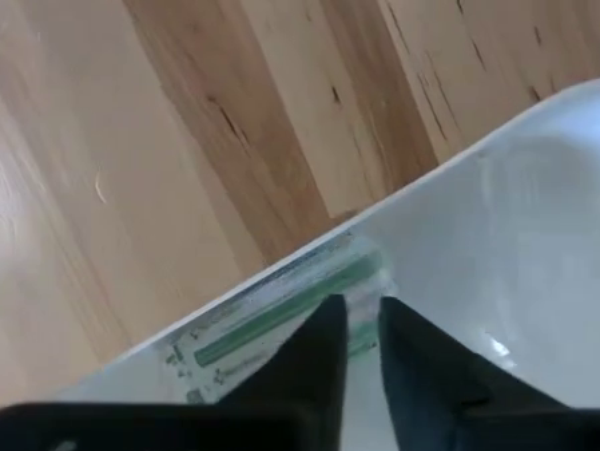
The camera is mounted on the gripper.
Q: Say whether the greenish-tan wrapped strip at 279,315 is less than 2.1 in from the pincer tips.
A: no
